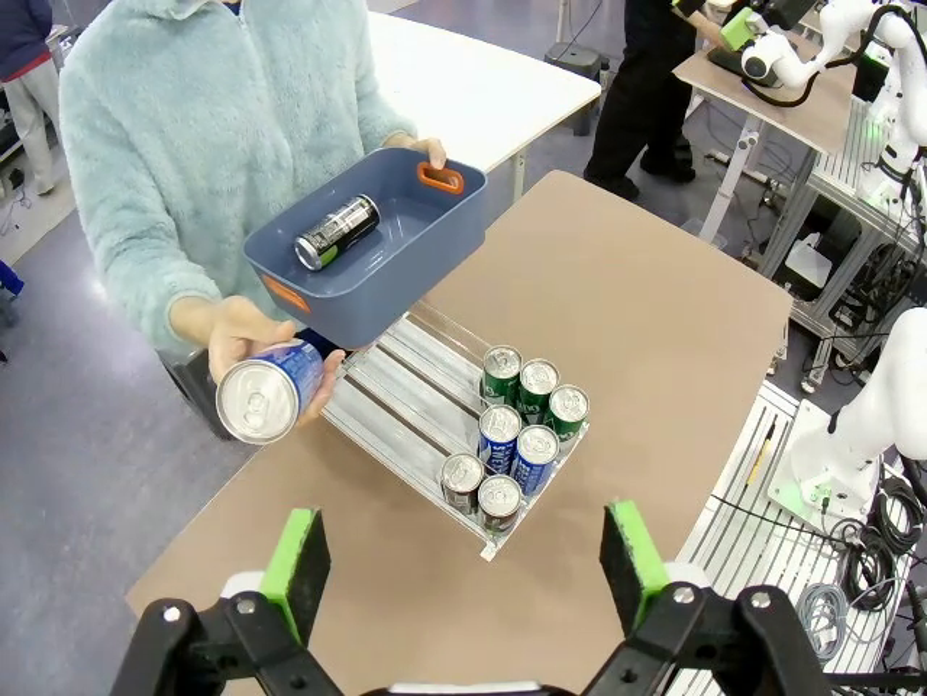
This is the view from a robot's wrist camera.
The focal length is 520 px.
Can you tell whether the black can at column 345, row 225 is broader than 5 in? Return a boolean.
false

How far off is the dark blue bin from whoever took this picture (inches)?
about 28.5 in

